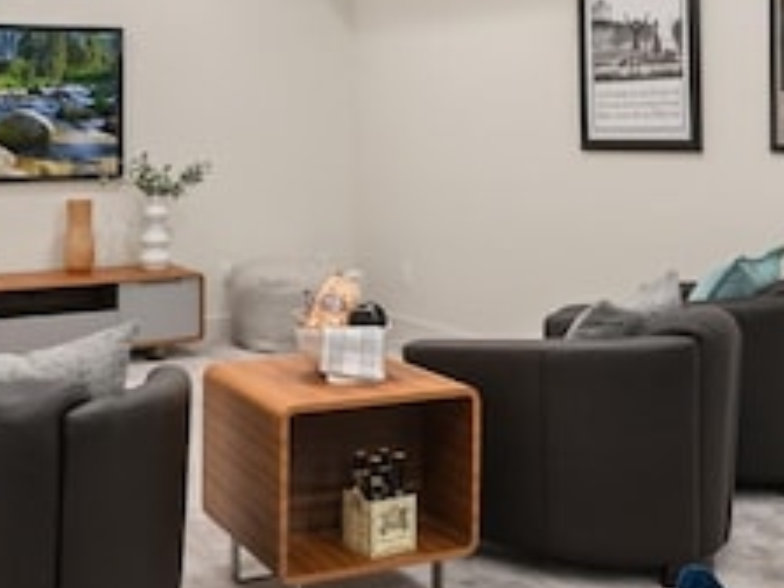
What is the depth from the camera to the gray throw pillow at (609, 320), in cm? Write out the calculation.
Opposite edges: (564, 326), (645, 323)
Real size across the line of sight ~ 22.3 cm
Size in pixels = sqrt((645 - 564)**2 + (326 - 323)**2) = 81 px
Focal length ~ 1220 px
Distance = focal length * real size / size in pixels = 1220 * 22.3 / 81 = 335.9 cm
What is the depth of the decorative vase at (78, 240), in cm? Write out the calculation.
Opposite edges: (78, 197), (78, 273)
Real size across the line of sight ~ 40.0 cm
Size in pixels = 273 - 197 = 76 px
Distance = focal length * real size / size in pixels = 1220 * 40.0 / 76 = 642.1 cm
